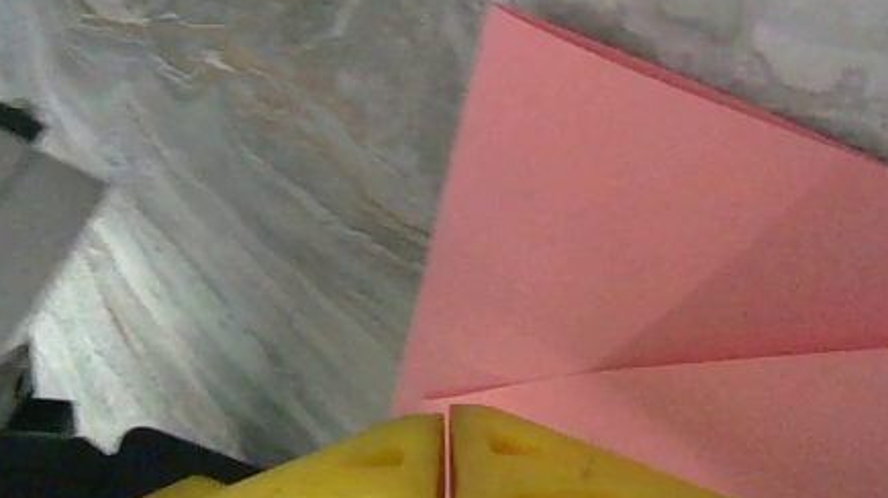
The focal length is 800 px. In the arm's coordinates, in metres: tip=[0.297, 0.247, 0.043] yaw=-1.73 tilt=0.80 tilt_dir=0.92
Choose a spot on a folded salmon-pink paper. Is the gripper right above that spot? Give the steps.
Folded salmon-pink paper: at (703, 266)
Where the gripper would land: (563, 385)
Error right in the picture ≈ 0.020 m
Error up in the picture ≈ 0.019 m
Picture right, in the arm's axes = (cos(yaw), sin(yaw)) = (cos(-1.73), sin(-1.73)) = (-0.159, -0.987)
Picture up, in the arm's axes = (-sin(yaw), cos(yaw)) = (0.987, -0.159)
Move = error right · picture right + error up · picture up = 0.020 · (-0.159, -0.987) + 0.019 · (0.987, -0.159) = (0.016, -0.023) m
New position = tip + move = (0.297, 0.247) + (0.016, -0.023) = (0.313, 0.224) m
Distance to move = √(0.016² + (-0.023)²) = 0.028 m
Lined up (within 0.02 m)? 0.028 ≥ 0.02, so no
